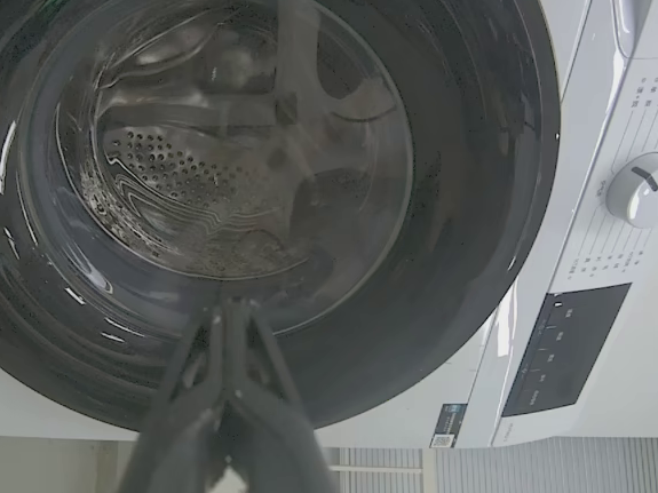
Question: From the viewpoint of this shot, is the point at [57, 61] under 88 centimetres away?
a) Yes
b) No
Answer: a

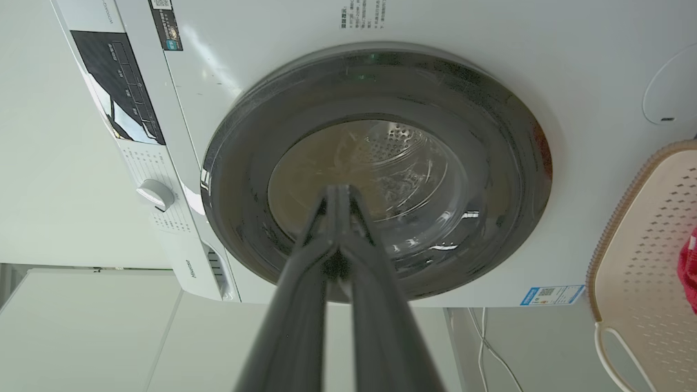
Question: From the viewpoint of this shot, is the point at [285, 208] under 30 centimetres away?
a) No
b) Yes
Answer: a

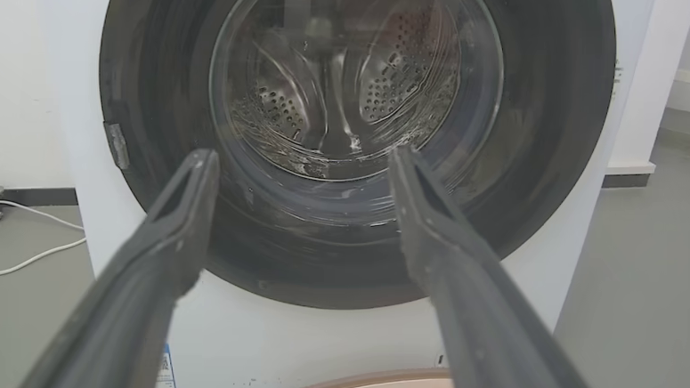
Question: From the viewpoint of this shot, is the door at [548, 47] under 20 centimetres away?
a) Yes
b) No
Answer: b

